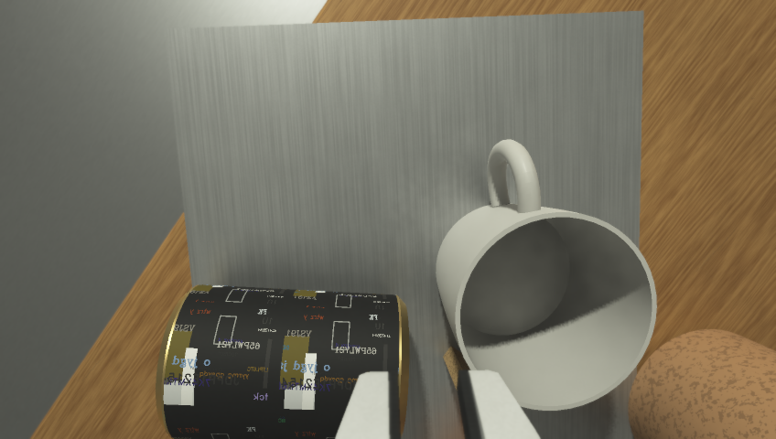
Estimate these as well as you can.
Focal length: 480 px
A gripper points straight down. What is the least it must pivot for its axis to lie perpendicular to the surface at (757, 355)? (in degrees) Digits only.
89
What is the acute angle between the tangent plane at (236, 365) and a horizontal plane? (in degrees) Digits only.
23
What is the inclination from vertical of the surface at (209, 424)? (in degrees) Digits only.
66
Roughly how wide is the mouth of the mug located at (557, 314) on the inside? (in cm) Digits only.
8
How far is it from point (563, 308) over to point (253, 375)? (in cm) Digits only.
17
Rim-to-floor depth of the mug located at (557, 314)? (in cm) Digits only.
7
